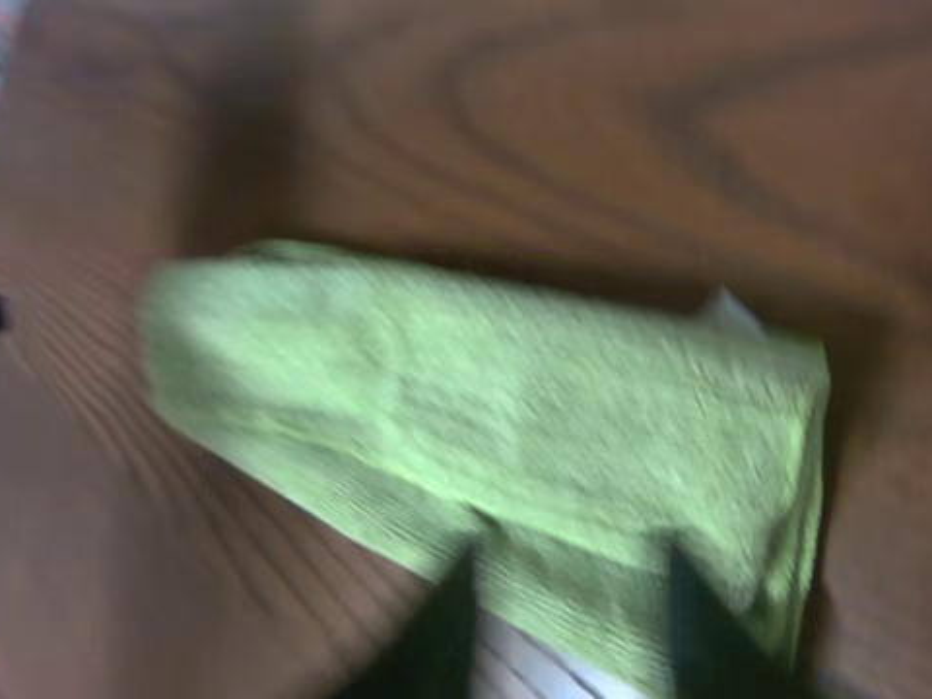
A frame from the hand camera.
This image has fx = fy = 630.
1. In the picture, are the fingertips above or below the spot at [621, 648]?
Above
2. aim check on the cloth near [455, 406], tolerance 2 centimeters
No
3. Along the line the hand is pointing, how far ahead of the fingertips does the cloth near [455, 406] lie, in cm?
10.4
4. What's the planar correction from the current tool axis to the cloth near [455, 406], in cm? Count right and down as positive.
[-3.5, 3.0]
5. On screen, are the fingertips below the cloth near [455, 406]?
Yes
